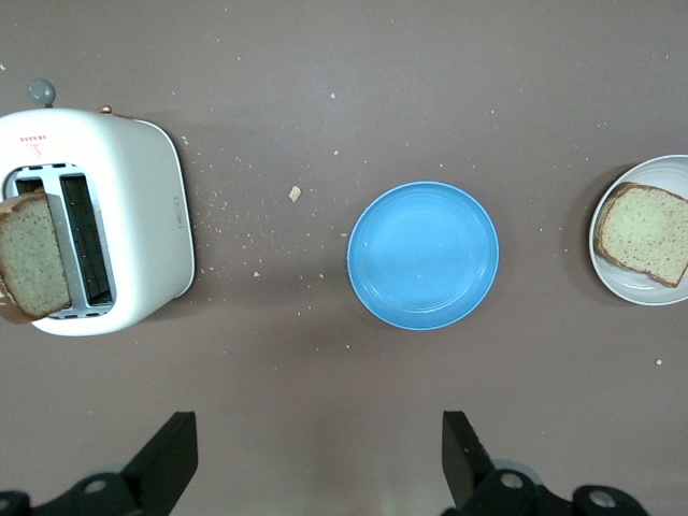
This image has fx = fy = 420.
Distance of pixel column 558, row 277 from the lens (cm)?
57.6 cm

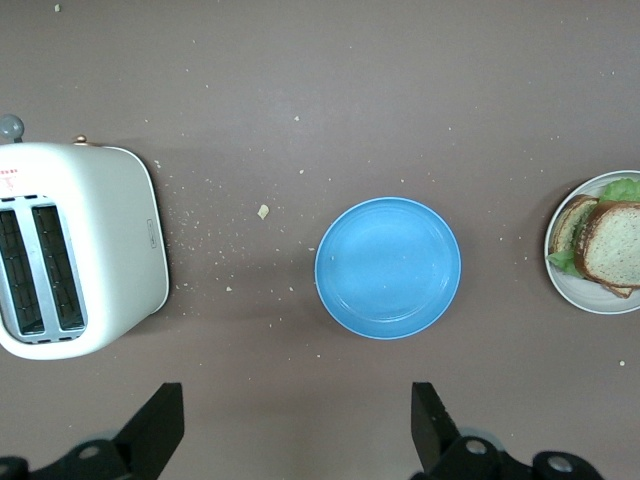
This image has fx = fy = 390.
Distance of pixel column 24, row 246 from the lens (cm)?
39.5 cm

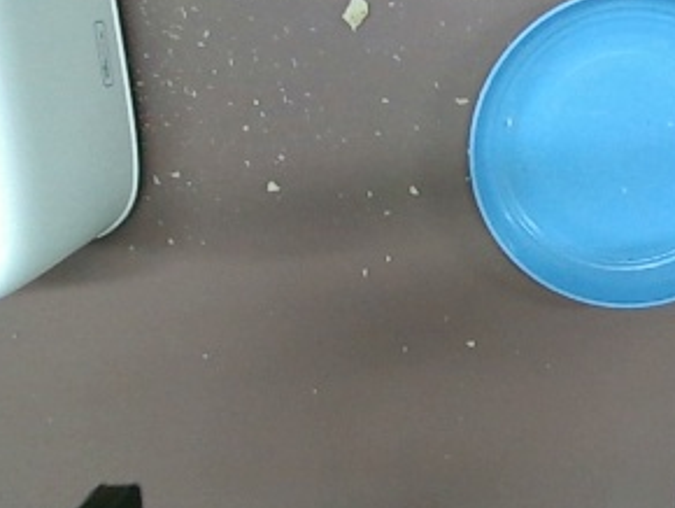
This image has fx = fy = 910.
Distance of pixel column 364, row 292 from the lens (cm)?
59.6 cm

